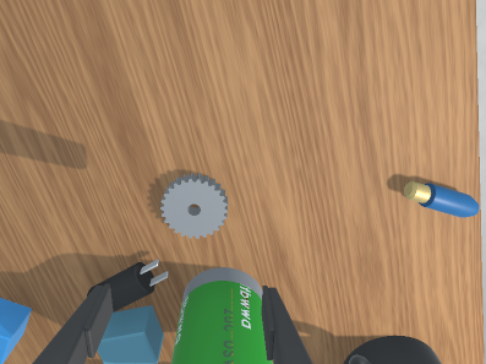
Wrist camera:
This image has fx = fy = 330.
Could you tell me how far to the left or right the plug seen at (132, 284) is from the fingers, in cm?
5.2 to the left

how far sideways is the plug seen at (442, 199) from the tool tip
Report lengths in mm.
163 to the right

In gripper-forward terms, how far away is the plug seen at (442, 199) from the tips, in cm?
8.3

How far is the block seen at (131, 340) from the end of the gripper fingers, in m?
0.143

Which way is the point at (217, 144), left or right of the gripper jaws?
right

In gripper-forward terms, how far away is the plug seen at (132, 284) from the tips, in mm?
82

